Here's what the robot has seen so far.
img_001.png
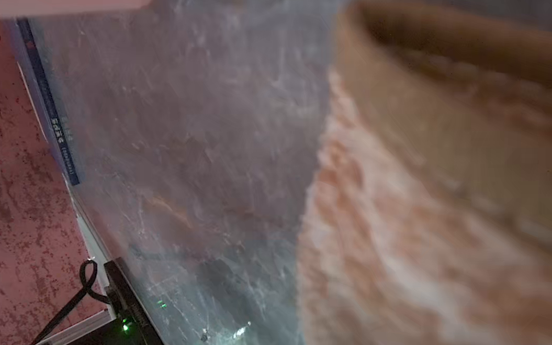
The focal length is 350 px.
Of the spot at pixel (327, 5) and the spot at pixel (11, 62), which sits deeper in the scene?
The spot at pixel (11, 62)
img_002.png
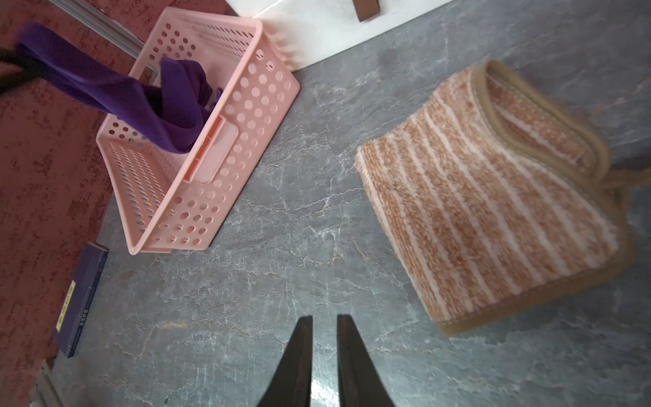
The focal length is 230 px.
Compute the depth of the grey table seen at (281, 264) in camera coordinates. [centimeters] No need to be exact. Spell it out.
Twenty-four centimetres
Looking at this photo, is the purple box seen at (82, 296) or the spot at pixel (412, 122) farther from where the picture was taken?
The purple box seen at (82, 296)
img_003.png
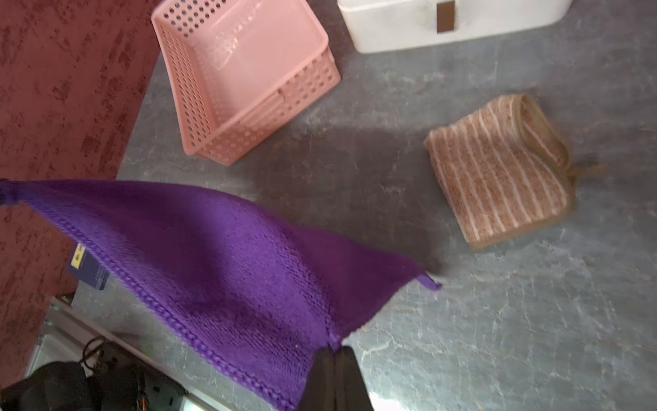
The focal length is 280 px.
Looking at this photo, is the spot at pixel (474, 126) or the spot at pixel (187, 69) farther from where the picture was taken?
The spot at pixel (187, 69)
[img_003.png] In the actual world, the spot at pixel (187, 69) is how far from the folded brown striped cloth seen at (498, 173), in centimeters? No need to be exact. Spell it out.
Fifty-six centimetres
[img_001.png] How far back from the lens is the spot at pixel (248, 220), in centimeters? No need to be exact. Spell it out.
Thirteen centimetres
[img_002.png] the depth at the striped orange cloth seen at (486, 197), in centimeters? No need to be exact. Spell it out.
Fifteen centimetres
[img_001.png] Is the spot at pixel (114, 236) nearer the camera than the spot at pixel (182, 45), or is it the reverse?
The spot at pixel (182, 45)
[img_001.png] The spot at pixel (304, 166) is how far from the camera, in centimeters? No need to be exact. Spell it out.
Nine centimetres
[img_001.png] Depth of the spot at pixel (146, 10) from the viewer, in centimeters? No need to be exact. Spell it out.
Fifteen centimetres
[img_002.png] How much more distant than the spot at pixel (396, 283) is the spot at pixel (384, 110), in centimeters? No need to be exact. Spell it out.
Four centimetres
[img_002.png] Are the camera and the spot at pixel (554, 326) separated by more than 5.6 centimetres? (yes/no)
Yes
